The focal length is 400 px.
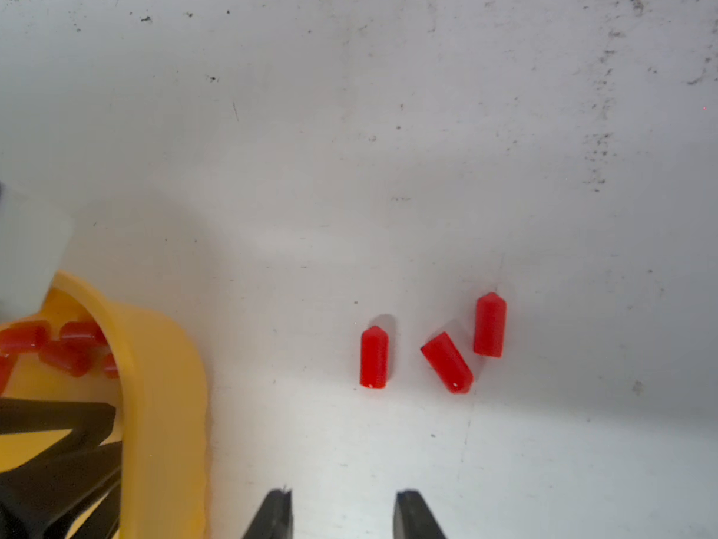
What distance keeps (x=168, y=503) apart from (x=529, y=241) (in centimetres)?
17.2

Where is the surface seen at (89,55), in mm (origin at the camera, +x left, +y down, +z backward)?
(156, -115, -223)

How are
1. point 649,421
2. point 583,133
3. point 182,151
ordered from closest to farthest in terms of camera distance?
point 649,421 → point 583,133 → point 182,151

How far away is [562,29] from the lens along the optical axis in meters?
0.188

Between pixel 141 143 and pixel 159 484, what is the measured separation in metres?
0.162

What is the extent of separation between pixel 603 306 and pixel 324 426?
0.125 m

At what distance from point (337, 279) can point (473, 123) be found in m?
0.090

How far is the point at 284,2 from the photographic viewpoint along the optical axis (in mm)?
211

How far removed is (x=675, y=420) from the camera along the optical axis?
157 mm

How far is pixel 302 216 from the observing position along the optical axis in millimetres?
190

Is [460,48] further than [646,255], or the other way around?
[460,48]

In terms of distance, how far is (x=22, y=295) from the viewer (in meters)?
0.095

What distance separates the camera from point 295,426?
0.175 m

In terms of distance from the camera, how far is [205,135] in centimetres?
20.4

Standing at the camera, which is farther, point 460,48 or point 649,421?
point 460,48

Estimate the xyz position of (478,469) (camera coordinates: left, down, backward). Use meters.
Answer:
(-0.048, 0.076, -0.163)

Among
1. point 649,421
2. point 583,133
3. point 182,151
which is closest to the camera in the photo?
point 649,421

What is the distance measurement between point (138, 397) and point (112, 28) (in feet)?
0.679

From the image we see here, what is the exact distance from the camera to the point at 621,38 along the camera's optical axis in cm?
18.4

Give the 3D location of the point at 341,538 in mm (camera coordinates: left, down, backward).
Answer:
(8, 107, -165)

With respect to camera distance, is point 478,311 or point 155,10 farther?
point 155,10

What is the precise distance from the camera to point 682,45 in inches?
7.09
